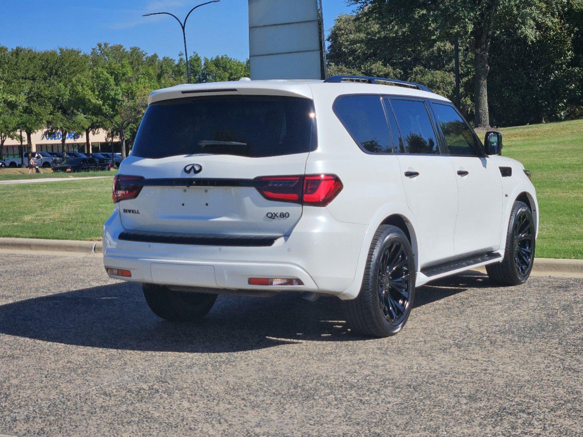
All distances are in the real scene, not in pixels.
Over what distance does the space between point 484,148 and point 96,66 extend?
6589 centimetres

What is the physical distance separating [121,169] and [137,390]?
1.85 meters

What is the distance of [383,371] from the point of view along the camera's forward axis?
476cm

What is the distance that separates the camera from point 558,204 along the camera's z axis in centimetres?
1311

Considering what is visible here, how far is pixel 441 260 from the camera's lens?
6348mm

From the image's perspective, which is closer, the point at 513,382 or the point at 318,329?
the point at 513,382

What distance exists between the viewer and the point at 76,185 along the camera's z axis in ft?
76.4

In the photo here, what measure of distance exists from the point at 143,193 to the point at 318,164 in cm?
136

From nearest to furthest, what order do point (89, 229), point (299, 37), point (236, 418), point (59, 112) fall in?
point (236, 418) → point (89, 229) → point (299, 37) → point (59, 112)

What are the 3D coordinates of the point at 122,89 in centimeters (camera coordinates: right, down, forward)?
(-1390, -1064, 6125)

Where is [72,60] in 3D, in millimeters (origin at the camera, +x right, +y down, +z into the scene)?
(-21002, -15174, 71438)

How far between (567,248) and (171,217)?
555 centimetres

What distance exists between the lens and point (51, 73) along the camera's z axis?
69.1m

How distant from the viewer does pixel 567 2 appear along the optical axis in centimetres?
3884

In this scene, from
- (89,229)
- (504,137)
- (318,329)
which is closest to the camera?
(318,329)

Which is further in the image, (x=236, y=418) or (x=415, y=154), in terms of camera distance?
(x=415, y=154)

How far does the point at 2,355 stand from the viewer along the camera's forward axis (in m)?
5.36

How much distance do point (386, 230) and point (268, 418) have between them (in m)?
1.96

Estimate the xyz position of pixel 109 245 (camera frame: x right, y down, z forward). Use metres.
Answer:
(-1.36, 0.21, 5.56)

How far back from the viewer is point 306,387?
14.7ft

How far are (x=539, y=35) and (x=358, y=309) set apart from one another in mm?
38435

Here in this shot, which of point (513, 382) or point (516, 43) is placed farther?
point (516, 43)

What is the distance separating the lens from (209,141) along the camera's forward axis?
5.29 meters
